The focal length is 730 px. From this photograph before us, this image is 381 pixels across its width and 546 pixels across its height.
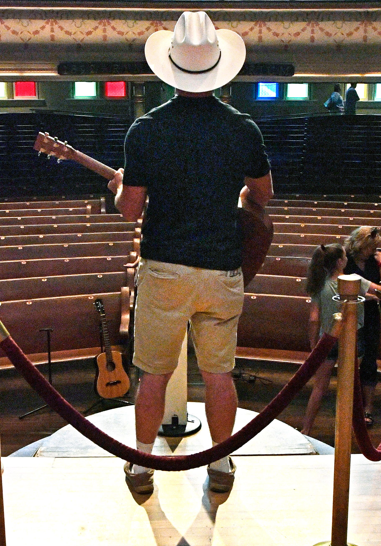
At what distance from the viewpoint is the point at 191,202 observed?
8.08 feet

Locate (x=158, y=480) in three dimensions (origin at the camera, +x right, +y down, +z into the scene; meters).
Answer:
(-0.13, 0.85, 3.01)

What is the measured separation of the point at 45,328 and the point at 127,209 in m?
3.89

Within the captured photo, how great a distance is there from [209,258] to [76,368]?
14.0 ft

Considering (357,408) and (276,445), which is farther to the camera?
(276,445)

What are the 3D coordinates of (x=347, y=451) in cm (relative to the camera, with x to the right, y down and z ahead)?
(49, 56, 229)

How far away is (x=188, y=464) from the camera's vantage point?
232 centimetres

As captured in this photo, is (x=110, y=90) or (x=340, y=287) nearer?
(x=340, y=287)

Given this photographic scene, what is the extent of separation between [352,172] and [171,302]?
1365cm

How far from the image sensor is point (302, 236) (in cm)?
830

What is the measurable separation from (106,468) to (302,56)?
1077 centimetres

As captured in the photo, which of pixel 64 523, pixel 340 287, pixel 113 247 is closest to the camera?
pixel 340 287

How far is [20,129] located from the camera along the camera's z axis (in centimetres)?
1644

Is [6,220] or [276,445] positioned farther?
[6,220]

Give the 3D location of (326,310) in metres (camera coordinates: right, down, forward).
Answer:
(0.81, 0.22, 4.34)

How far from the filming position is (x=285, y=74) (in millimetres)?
12463

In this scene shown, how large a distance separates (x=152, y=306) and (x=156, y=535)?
815 mm

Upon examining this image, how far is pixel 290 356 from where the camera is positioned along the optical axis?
6.10 meters

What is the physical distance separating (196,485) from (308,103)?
54.5ft

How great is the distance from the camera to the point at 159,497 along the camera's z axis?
2870mm

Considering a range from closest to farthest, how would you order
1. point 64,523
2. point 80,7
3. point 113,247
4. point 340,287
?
1. point 340,287
2. point 64,523
3. point 113,247
4. point 80,7

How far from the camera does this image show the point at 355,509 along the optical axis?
110 inches

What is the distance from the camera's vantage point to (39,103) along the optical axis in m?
18.1
